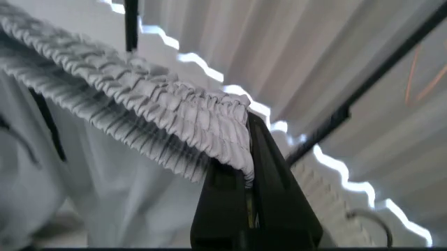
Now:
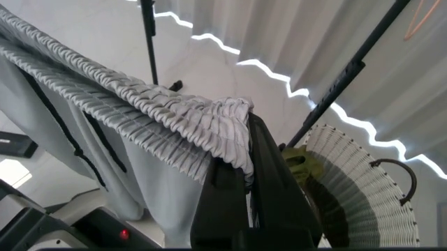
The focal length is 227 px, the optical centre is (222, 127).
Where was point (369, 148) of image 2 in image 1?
[343, 193]
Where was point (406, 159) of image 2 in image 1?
[375, 206]
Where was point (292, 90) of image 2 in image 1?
[271, 123]
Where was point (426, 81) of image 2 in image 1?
[398, 131]
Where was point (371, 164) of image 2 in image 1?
[347, 215]
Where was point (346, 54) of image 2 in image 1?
[327, 95]
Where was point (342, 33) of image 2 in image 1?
[325, 74]
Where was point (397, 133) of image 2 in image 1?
[369, 178]
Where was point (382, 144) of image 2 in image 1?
[354, 187]
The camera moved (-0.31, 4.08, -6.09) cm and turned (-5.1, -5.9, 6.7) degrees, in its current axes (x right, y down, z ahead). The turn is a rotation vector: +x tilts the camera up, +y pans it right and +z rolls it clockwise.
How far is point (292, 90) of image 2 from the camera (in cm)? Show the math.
Match in image 1: (271, 123)
Lens distortion: small
Without the rotation = (271, 123) rotated by (5.1, 5.9, -6.7) degrees = (294, 95)
Shift in y = 95 - 90 = 5 px, too small to triangulate
Depth: about 147.3 cm
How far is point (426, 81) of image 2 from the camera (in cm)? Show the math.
Match in image 1: (398, 131)
Lens distortion: small
Without the rotation = (398, 131) rotated by (5.1, 5.9, -6.7) degrees = (438, 86)
Shift in x = 438 - 426 = 12 px
Pixels from centre = 438 - 222 = 216 px
Depth = (focal length * move right - pixels from centre * move ahead) / shift = (227 * (-0.31) - 216 * (-6.09)) / 12 = (-70.37 - (-1315.44)) / 12 = 1245.07 / 12 = 103.8 cm
